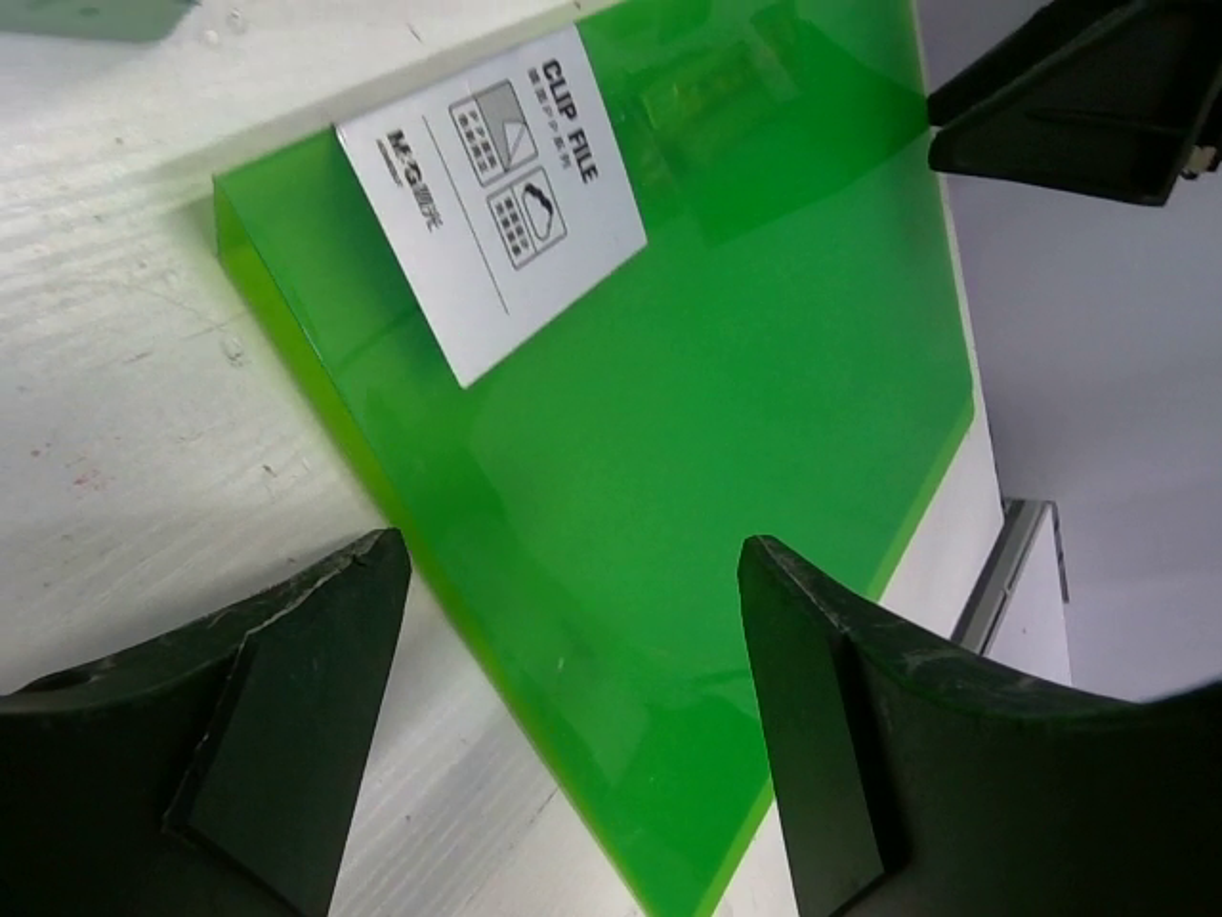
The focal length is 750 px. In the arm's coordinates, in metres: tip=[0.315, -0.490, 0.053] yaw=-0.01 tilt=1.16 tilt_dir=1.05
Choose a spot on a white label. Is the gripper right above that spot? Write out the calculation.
White label: at (493, 180)
Spot straight below the gripper: (480, 544)
Offset right in the image ~ -0.011 m
Offset up in the image ~ 0.075 m
Image right, in the arm's axes = (cos(yaw), sin(yaw)) = (cos(-0.01), sin(-0.01)) = (1.000, -0.010)
Image up, in the arm's axes = (-sin(yaw), cos(yaw)) = (0.010, 1.000)
Move = offset right * image right + offset up * image up = -0.011 * (1.000, -0.010) + 0.075 * (0.010, 1.000) = (-0.010, 0.075) m
Target = tip + move = (0.315, -0.490) + (-0.010, 0.075) = (0.305, -0.415) m
Length of the move = sqrt((-0.010)**2 + 0.075**2) = 0.076 m
Lined up (within 0.02 m)? 0.076 >= 0.02, so no
